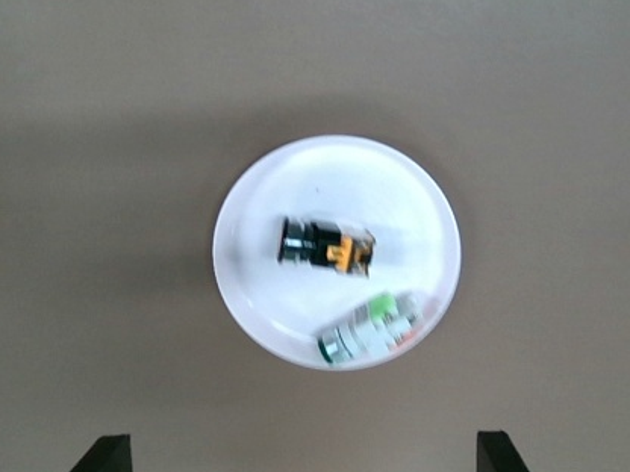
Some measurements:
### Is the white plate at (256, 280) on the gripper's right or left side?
left

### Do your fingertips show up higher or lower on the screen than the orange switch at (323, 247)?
Lower

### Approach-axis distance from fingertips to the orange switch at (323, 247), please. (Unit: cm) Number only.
25.5

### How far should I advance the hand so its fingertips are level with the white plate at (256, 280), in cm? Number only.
29.6

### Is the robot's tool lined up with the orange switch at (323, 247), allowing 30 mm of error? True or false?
True

